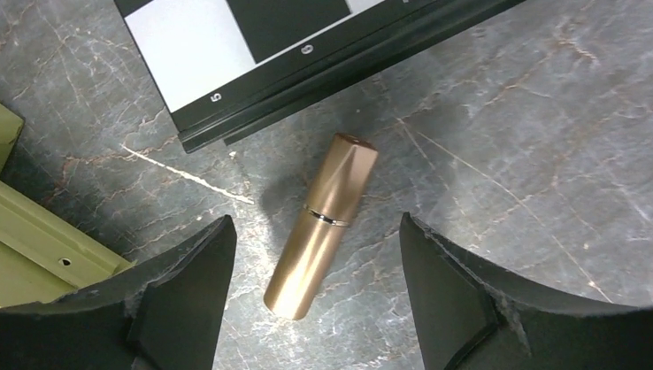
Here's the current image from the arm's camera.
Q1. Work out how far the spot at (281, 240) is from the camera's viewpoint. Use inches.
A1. It's 6.9 inches away.

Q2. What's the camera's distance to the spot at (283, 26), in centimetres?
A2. The spot at (283, 26) sits about 12.4 centimetres away.

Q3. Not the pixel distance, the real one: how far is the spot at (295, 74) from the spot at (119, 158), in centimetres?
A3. Close to 10.5 centimetres.

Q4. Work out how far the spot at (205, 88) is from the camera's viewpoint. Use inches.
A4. Maybe 5.2 inches.

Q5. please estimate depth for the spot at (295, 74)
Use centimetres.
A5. Around 12.7 centimetres.

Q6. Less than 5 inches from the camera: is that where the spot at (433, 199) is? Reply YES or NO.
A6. NO

